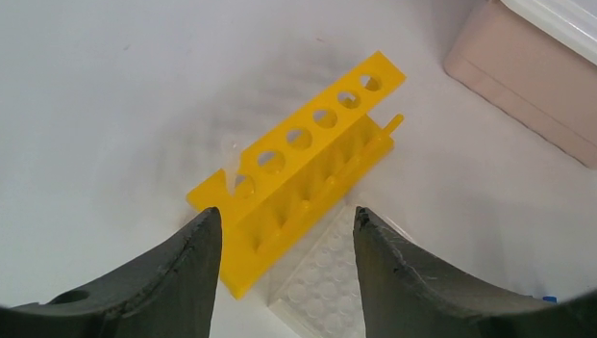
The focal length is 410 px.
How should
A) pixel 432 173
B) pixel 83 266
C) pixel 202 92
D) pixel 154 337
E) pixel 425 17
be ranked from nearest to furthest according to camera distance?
pixel 154 337 → pixel 83 266 → pixel 202 92 → pixel 432 173 → pixel 425 17

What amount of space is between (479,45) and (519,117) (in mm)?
118

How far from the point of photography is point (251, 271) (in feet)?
1.168

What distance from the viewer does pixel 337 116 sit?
0.349 metres

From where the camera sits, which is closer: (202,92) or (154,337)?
(154,337)

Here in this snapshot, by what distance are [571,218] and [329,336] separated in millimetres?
338

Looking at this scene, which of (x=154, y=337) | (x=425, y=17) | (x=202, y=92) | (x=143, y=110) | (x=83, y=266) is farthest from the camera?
(x=425, y=17)

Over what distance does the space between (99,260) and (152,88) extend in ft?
0.578

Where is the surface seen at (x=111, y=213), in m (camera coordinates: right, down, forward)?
(-0.162, 0.038, 0.354)

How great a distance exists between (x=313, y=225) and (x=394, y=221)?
0.290ft

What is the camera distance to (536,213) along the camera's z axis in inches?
18.96

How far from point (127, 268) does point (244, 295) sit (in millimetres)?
277

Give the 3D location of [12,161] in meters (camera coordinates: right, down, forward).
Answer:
(-0.247, -0.007, 0.348)

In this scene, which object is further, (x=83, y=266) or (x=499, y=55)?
(x=499, y=55)

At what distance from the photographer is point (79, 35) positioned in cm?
41.6

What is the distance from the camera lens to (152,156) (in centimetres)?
38.5

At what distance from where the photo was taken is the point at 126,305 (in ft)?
0.219

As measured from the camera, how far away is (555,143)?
1.732ft

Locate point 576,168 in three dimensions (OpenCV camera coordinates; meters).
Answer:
(0.356, -0.001, 0.531)

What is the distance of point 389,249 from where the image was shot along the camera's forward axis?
0.334 ft

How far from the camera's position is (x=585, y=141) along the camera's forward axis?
0.499 meters

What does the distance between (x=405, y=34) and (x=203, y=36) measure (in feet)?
0.872
